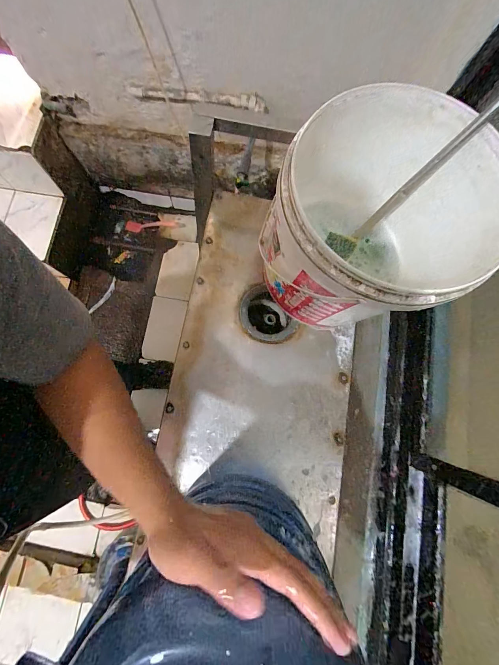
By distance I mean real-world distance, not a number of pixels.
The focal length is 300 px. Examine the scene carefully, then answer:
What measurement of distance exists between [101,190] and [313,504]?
142.2cm

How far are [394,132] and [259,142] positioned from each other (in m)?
0.68

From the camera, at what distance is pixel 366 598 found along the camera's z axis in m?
0.61

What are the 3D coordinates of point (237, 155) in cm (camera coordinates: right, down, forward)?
(-5.1, -62.2, 103.4)

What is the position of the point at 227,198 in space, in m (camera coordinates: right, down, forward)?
(-0.058, -0.323, 0.712)

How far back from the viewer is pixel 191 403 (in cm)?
62.7

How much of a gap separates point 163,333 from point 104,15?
102.2 centimetres

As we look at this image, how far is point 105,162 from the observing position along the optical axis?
1.12 meters

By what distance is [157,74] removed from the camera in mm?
773

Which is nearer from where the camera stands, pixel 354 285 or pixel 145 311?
pixel 354 285

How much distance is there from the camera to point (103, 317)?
4.297ft

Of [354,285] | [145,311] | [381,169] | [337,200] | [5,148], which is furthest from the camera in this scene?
[145,311]

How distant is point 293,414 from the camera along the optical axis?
0.64 meters

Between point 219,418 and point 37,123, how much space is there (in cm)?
115.4

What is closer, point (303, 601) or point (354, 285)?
point (303, 601)

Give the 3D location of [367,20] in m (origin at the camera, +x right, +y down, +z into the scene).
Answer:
(0.236, -0.638, 0.610)

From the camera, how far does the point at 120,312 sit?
133.2 cm

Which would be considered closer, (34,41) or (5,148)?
(34,41)

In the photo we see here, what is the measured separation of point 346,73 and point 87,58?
2.300 feet

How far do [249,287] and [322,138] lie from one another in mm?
308

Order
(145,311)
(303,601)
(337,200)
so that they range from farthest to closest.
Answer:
(145,311) → (337,200) → (303,601)

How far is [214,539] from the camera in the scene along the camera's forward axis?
0.26 m

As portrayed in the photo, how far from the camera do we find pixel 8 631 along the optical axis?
1.03 m
